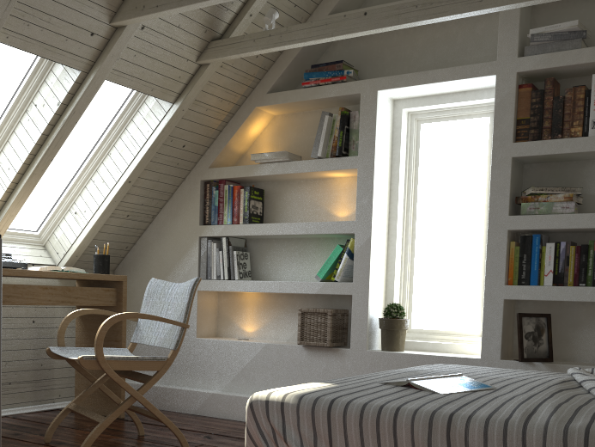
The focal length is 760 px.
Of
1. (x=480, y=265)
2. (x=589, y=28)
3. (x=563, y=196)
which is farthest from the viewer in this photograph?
(x=480, y=265)

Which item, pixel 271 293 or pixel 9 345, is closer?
pixel 9 345

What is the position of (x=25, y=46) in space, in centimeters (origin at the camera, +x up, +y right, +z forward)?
(72, -113, 327)

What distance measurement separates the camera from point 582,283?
345 cm

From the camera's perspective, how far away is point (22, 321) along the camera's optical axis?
4228 millimetres

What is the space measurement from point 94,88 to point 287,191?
4.33 feet

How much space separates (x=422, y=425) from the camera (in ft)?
5.80

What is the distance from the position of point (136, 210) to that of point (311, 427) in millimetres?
2887

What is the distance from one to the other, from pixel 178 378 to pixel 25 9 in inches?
89.7

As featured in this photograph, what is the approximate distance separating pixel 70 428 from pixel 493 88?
2729mm

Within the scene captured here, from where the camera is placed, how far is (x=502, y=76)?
3707mm

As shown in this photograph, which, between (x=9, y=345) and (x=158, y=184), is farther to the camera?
(x=158, y=184)

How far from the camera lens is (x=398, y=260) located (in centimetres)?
413

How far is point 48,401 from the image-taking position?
4.35 m

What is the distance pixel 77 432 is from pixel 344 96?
7.29 feet

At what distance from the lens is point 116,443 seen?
340 centimetres

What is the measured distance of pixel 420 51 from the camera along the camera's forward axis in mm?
4160

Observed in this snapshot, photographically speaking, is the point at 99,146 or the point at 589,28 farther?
the point at 99,146

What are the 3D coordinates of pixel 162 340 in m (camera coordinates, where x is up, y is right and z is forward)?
(-0.52, -0.61, 3.35)

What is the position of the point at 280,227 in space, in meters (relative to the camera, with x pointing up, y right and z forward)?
(-0.02, -0.10, 4.25)

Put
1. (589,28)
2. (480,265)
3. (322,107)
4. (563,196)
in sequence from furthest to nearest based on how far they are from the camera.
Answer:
(322,107) → (480,265) → (589,28) → (563,196)

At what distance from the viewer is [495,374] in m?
2.66

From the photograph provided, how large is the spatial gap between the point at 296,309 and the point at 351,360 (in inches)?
22.6
